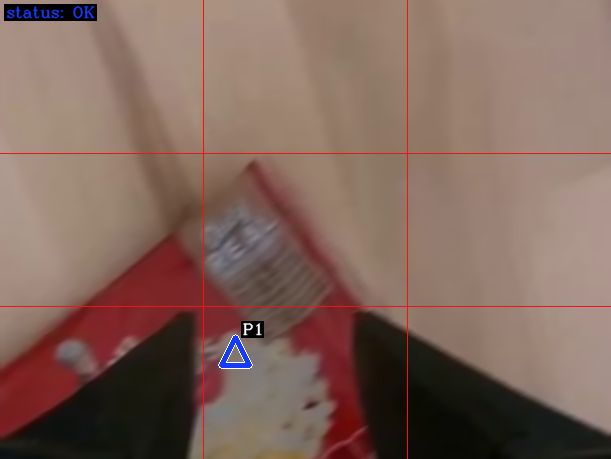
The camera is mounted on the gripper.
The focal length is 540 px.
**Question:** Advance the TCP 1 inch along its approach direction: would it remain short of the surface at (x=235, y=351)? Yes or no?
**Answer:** Yes.

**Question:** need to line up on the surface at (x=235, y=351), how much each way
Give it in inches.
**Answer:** Left: 0.4 inches, down: 1.1 inches.

